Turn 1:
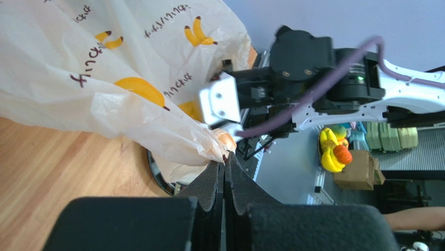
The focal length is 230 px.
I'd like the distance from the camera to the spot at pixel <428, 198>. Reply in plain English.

Depth: 397.4 cm.

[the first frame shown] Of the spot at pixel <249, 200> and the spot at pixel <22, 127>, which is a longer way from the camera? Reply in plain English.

The spot at pixel <22, 127> is the farther one.

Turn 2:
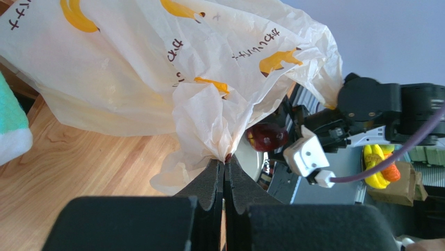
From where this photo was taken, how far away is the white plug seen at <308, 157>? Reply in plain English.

The depth is 27.9 cm.

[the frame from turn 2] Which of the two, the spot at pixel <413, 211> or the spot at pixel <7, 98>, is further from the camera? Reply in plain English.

the spot at pixel <413, 211>

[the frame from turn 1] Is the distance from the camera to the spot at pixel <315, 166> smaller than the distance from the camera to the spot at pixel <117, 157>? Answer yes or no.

no

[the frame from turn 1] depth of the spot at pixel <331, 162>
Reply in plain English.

Looks like 91.9 cm.

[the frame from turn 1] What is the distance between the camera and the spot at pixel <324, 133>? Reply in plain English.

Estimated at 98.7 cm.

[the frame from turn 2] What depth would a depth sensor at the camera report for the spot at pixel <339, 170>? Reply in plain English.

The spot at pixel <339, 170> sits about 81.4 cm away.

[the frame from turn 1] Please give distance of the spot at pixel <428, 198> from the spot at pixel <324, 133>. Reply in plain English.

Around 452.9 cm, point to point.

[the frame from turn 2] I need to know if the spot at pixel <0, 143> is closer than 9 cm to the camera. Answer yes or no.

no

